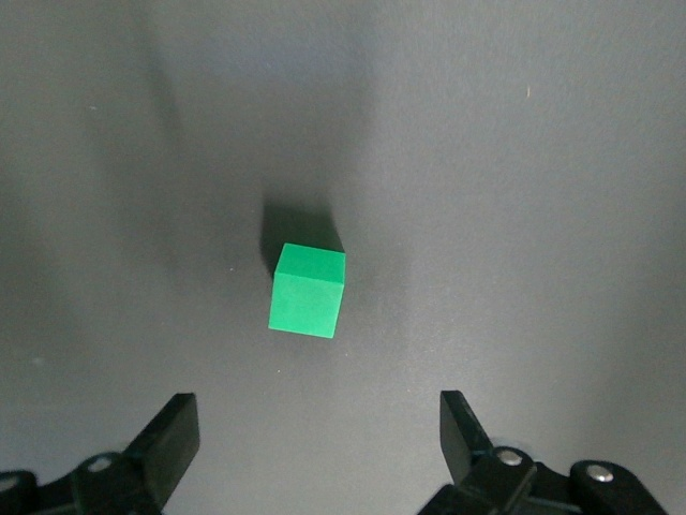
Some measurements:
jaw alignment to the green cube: 1 cm to the left, 5 cm up
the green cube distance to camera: 21 cm
